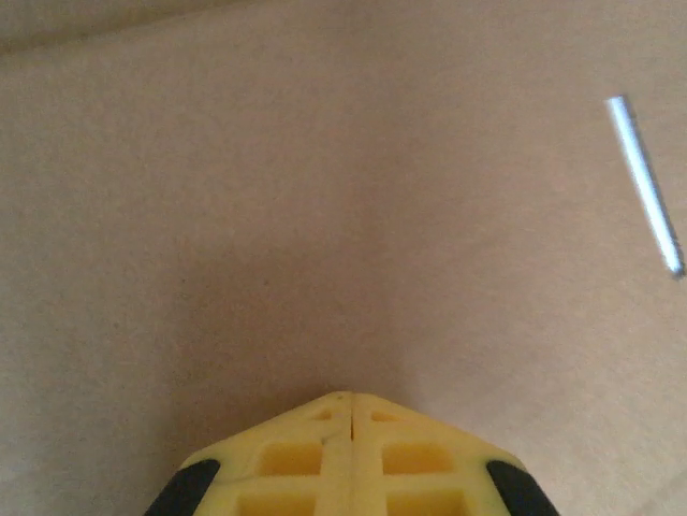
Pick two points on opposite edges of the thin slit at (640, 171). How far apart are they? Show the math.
Physical size ≈ 6.0 cm
Opposite edges: (614, 97), (678, 277)
Size in pixels = √((678 - 614)² + (277 - 97)²) = 191 px
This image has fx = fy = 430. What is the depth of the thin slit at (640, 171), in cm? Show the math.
Depth = focal length · physical size / size in pixels = 430 · 6.0 / 191 = 13.5 cm
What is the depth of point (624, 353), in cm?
12.6
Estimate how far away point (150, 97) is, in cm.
9.0
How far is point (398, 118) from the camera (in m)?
0.11
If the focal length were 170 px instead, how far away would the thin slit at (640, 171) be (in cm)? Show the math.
Depth = focal length · physical size / size in pixels = 170 · 6.0 / 191 = 5.3 cm
